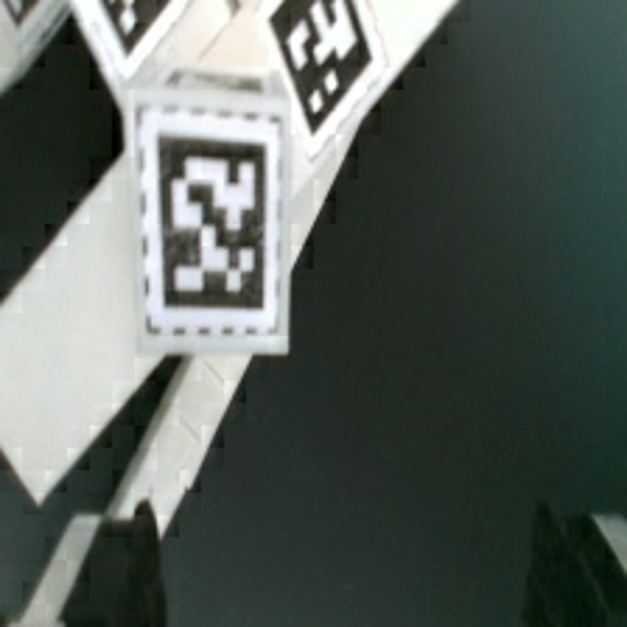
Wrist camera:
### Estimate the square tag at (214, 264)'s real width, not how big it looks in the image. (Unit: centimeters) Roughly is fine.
3 centimeters.

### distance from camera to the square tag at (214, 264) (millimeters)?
90 millimeters.

